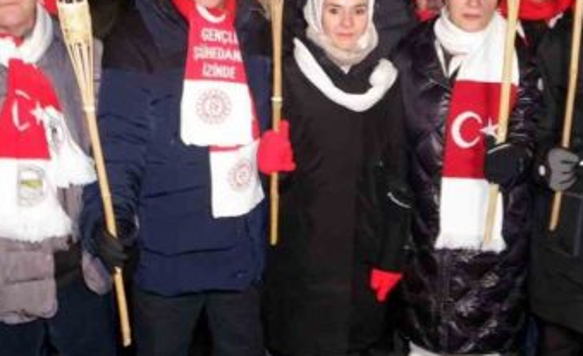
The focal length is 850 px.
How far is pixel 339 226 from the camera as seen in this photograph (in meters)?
3.88

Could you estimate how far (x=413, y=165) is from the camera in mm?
3889

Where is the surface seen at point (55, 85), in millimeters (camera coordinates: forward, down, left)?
(3408, -368, 927)

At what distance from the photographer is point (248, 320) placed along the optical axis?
402 cm

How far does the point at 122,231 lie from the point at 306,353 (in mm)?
1131

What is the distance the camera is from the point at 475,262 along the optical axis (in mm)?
3804

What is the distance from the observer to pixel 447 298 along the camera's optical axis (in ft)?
12.6

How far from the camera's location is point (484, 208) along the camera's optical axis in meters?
3.76

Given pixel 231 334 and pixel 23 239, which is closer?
pixel 23 239

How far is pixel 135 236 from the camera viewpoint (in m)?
3.51

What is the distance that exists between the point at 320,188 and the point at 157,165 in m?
0.73

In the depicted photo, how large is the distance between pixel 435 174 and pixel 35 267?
1743mm

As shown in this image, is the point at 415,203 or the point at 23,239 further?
the point at 415,203

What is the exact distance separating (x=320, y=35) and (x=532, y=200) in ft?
4.08

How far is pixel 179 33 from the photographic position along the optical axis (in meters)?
3.59

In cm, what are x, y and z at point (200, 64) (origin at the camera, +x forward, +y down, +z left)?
(354, -47, 38)

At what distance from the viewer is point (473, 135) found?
3.74m

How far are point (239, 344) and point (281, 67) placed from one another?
1.32 meters

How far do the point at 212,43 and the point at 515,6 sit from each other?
1254mm

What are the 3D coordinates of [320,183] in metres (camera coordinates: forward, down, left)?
(3.83, 0.02, -0.13)

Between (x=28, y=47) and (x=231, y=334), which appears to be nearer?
(x=28, y=47)
